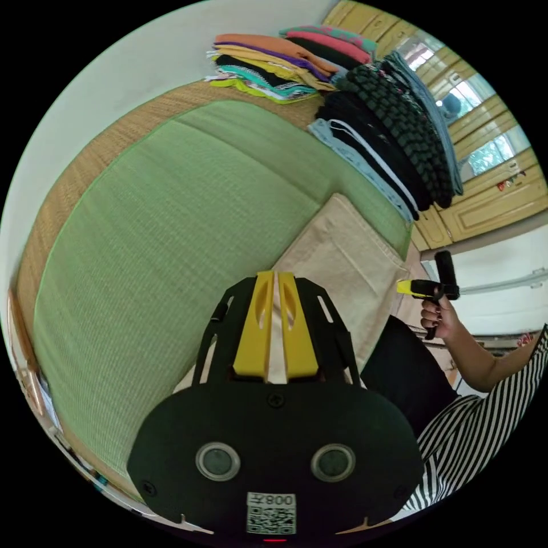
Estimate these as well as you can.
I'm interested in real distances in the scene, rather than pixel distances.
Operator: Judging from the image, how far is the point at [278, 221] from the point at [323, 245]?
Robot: Roughly 82 mm in a straight line.
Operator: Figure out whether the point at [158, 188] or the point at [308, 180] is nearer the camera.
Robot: The point at [158, 188], it seems.
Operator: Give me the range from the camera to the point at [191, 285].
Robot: 199 mm.
